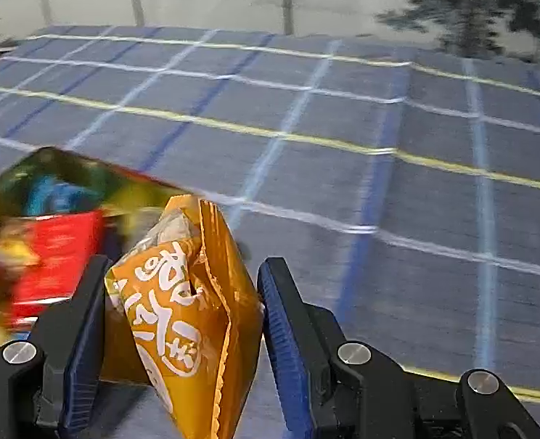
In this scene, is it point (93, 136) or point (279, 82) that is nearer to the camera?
point (93, 136)

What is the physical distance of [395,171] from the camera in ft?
1.313

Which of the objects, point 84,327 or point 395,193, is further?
point 395,193

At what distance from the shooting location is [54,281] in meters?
0.269

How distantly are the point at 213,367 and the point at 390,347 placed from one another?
20.8 cm

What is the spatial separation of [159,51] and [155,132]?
24.6 cm

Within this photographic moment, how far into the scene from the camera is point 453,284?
0.303 m

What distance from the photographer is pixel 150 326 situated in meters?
0.091

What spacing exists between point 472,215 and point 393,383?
0.315m

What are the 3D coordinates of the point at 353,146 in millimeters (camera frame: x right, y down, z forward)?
(83, -70, 433)

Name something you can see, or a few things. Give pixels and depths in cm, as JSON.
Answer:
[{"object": "orange snack bag", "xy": [193, 313], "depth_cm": 9.0}]

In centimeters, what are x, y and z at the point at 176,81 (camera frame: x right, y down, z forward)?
(-12.0, -17.9, 55.4)

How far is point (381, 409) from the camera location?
0.072m

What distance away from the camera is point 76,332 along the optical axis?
0.084 m

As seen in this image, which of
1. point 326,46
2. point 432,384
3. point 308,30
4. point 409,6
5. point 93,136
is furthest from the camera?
point 308,30

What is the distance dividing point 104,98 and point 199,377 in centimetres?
51.4

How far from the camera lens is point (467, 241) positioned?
1.096 feet

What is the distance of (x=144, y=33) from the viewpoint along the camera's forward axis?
27.83 inches
